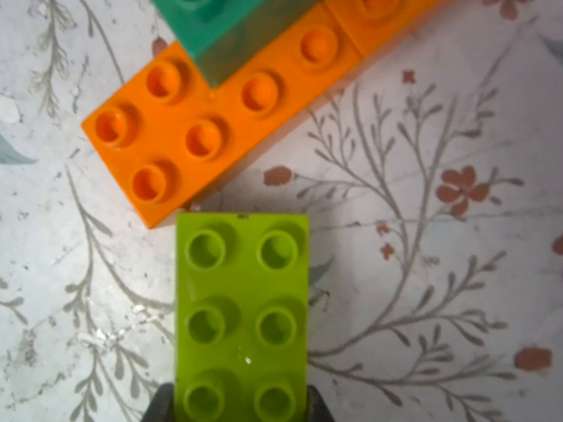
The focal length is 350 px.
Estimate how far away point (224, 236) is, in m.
0.08
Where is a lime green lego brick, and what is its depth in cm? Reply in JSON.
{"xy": [240, 393], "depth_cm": 8.0}
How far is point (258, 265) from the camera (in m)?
0.08
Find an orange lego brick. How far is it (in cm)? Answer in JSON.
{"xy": [172, 130], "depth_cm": 8.7}
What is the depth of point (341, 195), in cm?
10.0
